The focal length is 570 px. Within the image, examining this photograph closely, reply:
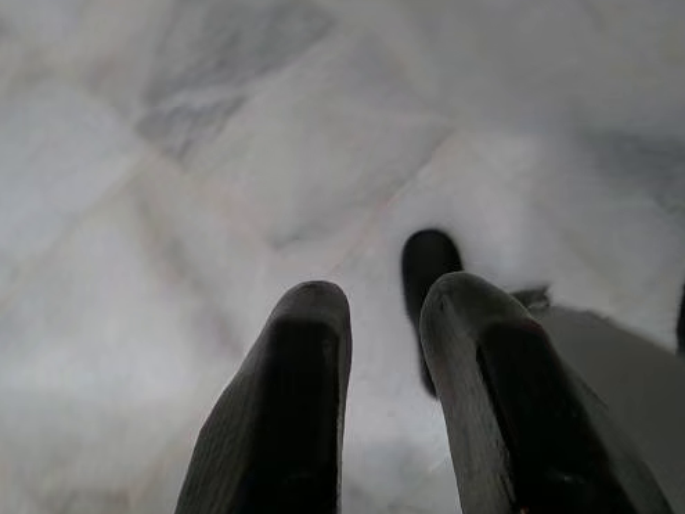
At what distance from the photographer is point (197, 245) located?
0.691 meters

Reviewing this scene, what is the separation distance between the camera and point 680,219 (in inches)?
25.08

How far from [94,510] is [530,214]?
663mm

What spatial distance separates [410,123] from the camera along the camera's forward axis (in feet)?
2.157

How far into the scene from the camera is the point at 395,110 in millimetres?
658

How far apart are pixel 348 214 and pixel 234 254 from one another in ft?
0.482

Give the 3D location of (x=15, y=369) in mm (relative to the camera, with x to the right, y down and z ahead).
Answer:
(-420, 144, 724)

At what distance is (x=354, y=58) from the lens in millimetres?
658

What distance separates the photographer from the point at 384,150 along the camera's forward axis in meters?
0.663

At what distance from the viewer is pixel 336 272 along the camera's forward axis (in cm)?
67.9

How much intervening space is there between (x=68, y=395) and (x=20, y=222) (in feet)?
0.747

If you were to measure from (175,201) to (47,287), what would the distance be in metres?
0.201

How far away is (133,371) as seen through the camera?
0.709 metres

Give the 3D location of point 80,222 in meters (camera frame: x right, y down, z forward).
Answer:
(-0.325, -0.043, 0.702)

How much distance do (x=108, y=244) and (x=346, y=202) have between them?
301 mm

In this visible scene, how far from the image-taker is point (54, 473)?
2.389ft

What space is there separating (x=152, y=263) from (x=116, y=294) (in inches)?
2.42

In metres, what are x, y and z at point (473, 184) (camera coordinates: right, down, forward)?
(0.154, -0.084, 0.657)
